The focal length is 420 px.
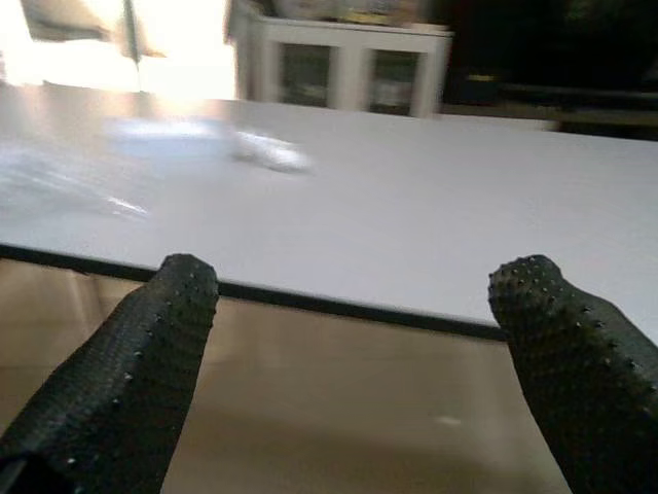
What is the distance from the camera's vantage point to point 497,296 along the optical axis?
0.321ft

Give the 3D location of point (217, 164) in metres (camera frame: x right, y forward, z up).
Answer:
(-0.135, 0.513, 0.093)

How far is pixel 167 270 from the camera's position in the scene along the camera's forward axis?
83 millimetres

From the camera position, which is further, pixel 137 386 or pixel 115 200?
pixel 115 200

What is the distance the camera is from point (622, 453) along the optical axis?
63 mm

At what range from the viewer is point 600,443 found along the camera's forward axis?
0.218 feet

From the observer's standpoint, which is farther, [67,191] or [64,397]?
[67,191]

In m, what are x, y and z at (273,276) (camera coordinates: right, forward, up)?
(-0.039, 0.304, -0.026)

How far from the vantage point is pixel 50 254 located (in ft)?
1.055

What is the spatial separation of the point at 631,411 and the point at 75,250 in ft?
1.160

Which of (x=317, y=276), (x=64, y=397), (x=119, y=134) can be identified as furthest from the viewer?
(x=119, y=134)

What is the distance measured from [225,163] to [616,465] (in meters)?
0.502

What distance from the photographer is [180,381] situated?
0.265ft

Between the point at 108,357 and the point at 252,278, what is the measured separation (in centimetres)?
23.7

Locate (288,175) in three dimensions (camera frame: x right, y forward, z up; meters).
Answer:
(-0.046, 0.494, 0.076)

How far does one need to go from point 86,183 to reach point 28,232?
0.303 ft

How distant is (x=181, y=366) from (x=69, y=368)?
2.3 cm

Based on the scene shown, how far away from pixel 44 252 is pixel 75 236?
0.083ft

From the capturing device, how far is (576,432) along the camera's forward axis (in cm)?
7.2

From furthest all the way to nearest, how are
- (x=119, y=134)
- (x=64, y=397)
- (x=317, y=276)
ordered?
(x=119, y=134), (x=317, y=276), (x=64, y=397)

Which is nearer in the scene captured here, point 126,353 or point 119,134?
point 126,353

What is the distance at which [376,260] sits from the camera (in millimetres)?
329

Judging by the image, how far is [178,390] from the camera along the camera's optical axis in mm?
80
